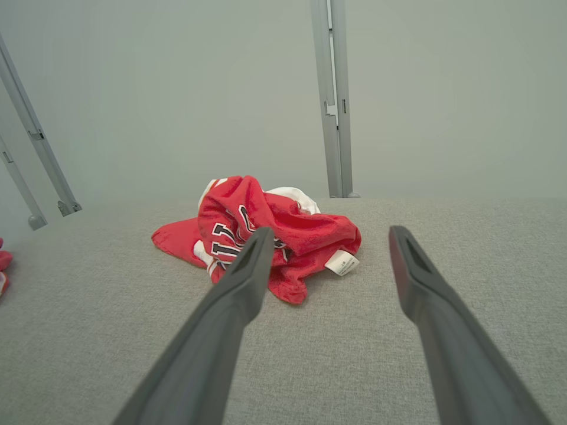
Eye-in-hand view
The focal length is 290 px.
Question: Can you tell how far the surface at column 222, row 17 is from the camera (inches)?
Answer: 28.6 inches from the camera.

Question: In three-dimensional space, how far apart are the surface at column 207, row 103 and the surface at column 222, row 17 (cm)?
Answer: Approximately 21.7 centimeters.

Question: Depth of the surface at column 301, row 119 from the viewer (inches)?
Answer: It's roughly 30.7 inches from the lens.

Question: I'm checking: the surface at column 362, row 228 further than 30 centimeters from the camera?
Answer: yes

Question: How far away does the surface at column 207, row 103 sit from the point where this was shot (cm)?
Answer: I'd estimate 84.1 centimeters.

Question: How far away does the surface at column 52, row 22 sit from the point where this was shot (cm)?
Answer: 86.9 centimeters.

